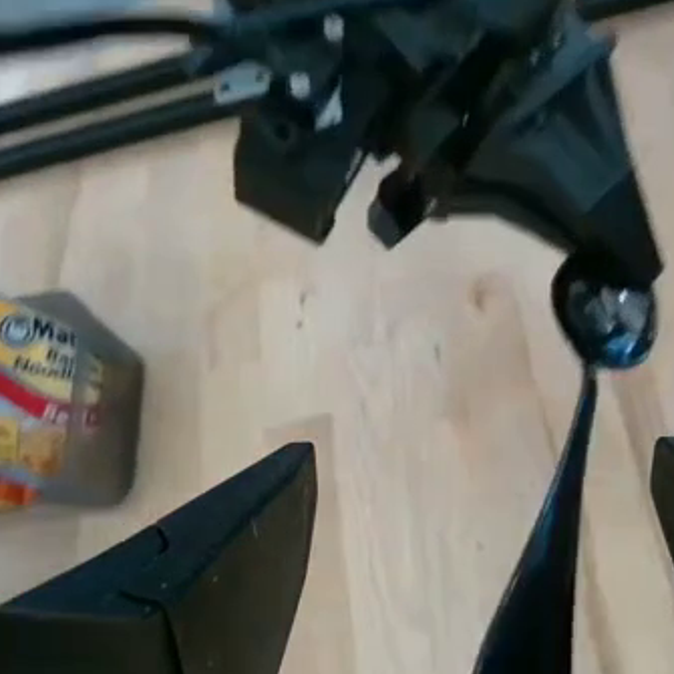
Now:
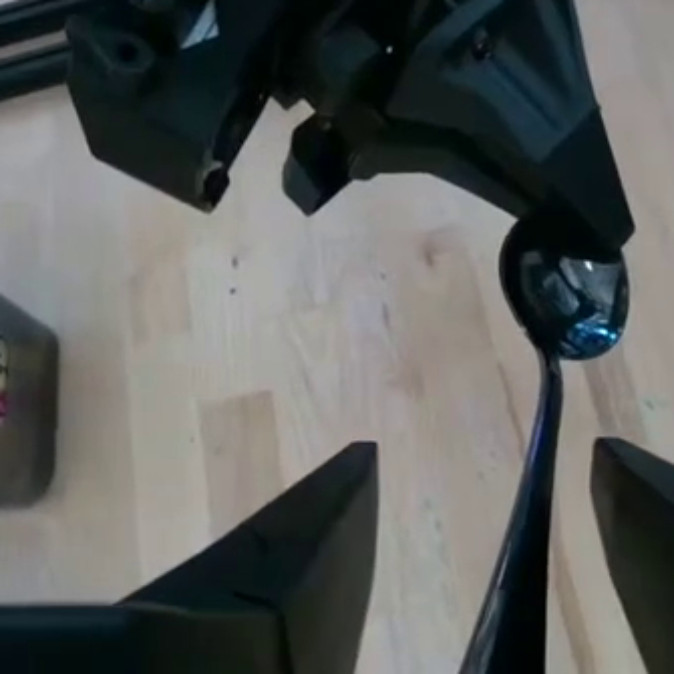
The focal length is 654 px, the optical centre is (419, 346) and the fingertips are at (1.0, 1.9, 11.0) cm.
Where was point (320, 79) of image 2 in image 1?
[411, 144]
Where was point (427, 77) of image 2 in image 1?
[499, 147]
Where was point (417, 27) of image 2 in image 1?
[491, 107]
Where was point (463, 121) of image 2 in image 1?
[524, 180]
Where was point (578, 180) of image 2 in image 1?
[616, 227]
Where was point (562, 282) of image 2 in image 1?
[600, 308]
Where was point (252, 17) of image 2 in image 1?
[368, 101]
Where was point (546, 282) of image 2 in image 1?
[587, 308]
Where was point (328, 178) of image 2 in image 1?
[406, 218]
